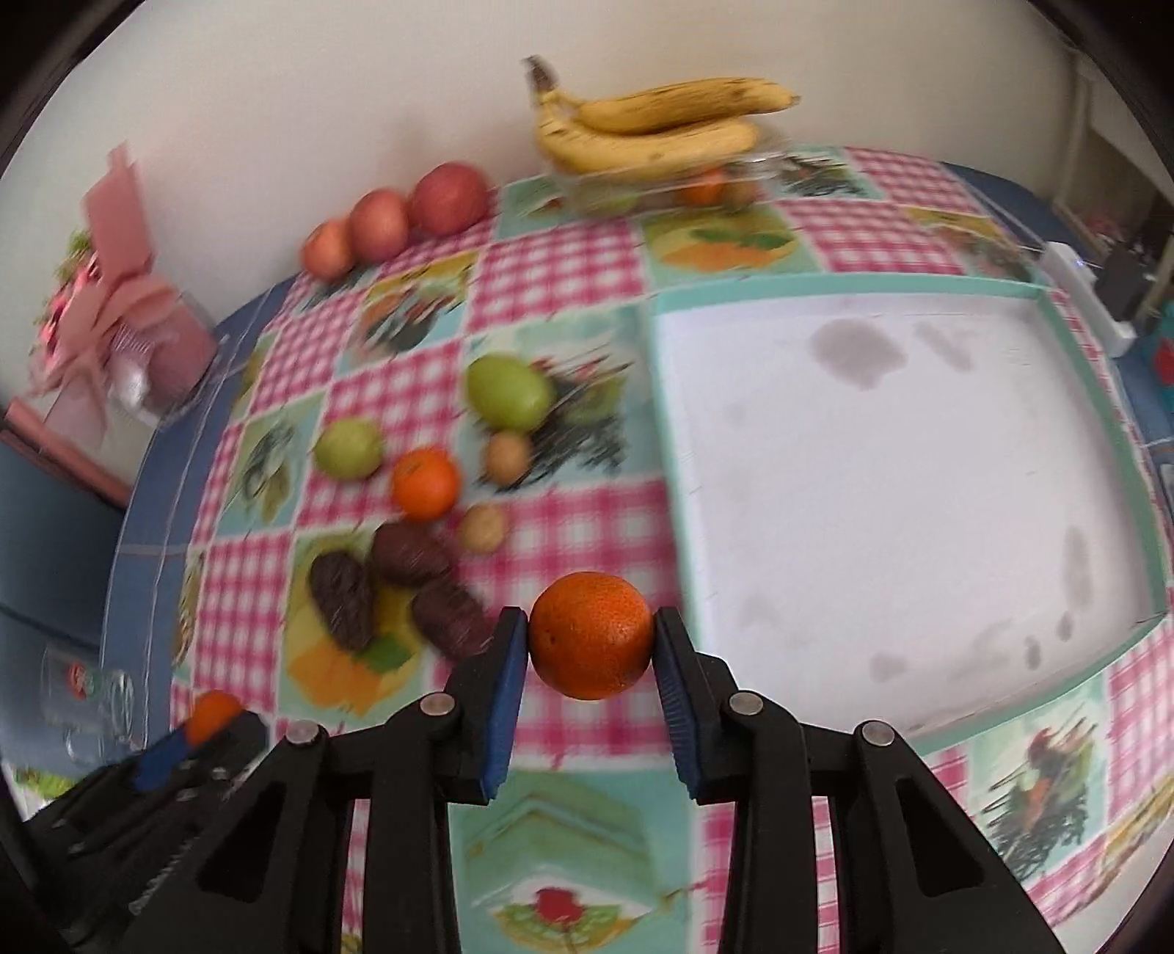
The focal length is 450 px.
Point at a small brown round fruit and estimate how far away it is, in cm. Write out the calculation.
Position in the image: (507, 459)
Edges: (503, 487), (510, 430)
Span in pixels = sqrt((510 - 503)^2 + (487 - 430)^2) = 57 px
True span ≈ 2.8 cm
Depth = focal length * true span / span in pixels = 450 * 2.8 / 57 = 22.1 cm
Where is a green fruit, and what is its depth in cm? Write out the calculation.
Position in the image: (511, 395)
Edges: (486, 423), (526, 363)
Span in pixels = sqrt((526 - 486)^2 + (423 - 363)^2) = 72 px
True span ≈ 3.6 cm
Depth = focal length * true span / span in pixels = 450 * 3.6 / 72 = 22.5 cm
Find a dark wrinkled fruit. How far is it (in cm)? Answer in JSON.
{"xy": [340, 581], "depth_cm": 19.9}
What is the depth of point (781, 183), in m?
0.292
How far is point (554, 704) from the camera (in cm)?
17.8
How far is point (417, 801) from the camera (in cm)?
5.2
